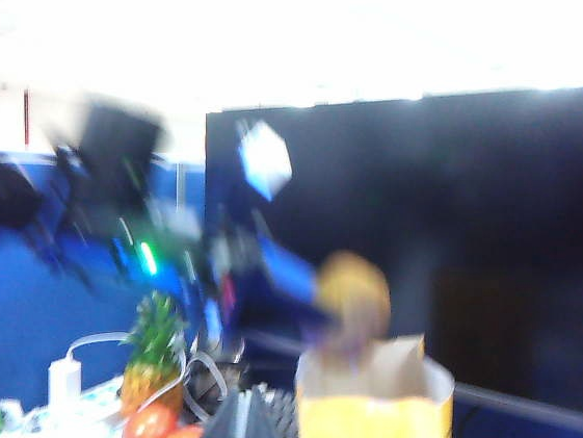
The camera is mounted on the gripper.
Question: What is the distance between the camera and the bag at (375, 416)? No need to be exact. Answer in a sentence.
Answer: The distance between the camera and the bag at (375, 416) comes out to 13 inches.

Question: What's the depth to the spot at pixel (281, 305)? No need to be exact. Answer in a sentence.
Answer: The spot at pixel (281, 305) lies at roughly 13 inches from the camera.

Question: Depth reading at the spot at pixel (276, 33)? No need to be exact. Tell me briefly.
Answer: The depth of the spot at pixel (276, 33) is 101 inches.

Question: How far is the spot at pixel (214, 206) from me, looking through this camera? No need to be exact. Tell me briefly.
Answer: The depth of the spot at pixel (214, 206) is 30 inches.

